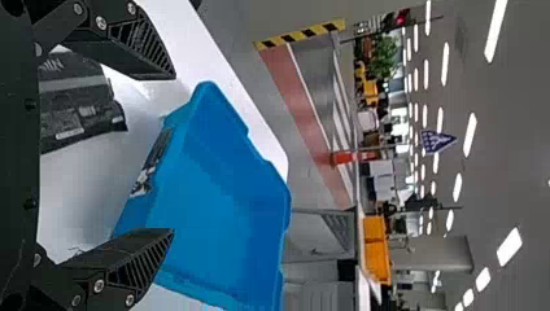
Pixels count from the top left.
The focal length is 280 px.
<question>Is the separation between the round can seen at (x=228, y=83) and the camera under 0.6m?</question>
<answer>No round can in this image</answer>
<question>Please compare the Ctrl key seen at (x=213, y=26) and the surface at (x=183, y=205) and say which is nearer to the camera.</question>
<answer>Not in frame</answer>
